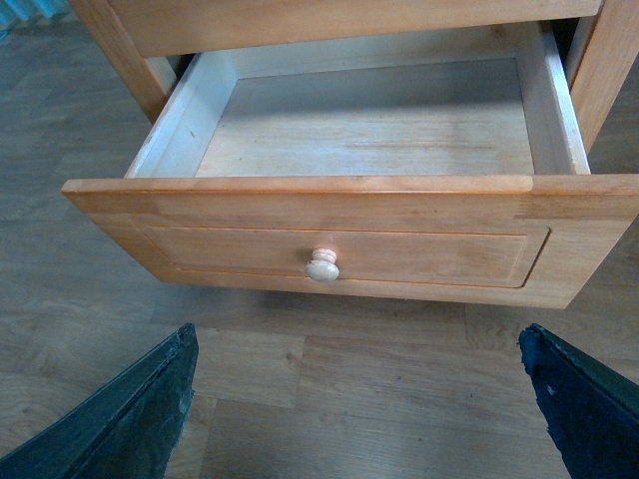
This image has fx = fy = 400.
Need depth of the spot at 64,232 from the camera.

around 89.0 centimeters

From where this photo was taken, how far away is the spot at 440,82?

around 42.8 centimeters

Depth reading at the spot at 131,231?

around 31.6 centimeters

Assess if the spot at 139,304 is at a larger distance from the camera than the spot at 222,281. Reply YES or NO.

YES

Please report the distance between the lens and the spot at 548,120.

around 30.6 centimeters

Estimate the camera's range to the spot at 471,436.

around 51.0 centimeters

